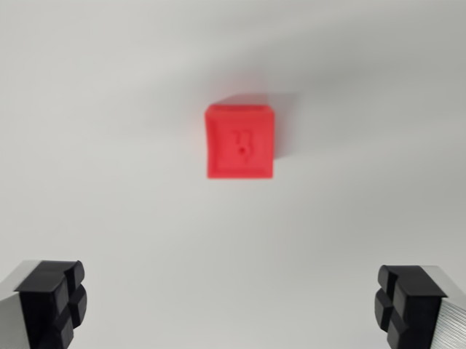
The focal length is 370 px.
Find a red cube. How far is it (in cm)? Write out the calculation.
Location: (240, 130)
Opposite edges: (207, 141), (273, 141)
Apparent size = 273 - 207 = 66 px
Actual size ≈ 5.2 cm
Depth = focal length × actual size / apparent size = 370 × 5.2 / 66 = 29.2 cm
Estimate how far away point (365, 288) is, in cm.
38.6
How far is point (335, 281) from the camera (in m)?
0.385
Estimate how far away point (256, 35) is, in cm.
31.5
